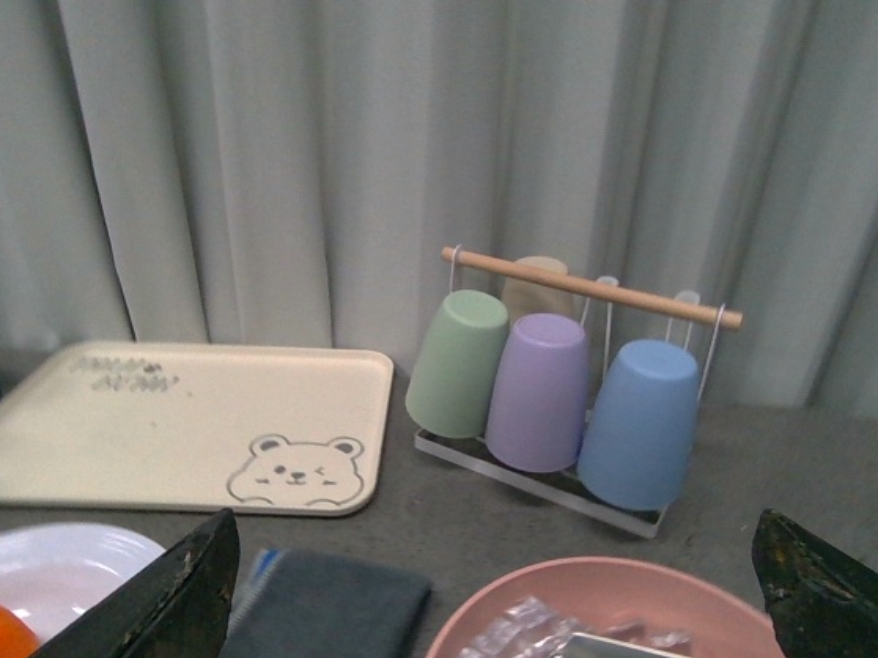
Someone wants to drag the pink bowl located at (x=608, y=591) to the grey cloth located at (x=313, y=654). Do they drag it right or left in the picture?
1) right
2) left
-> 2
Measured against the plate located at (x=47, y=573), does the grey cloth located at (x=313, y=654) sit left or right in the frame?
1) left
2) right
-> 2
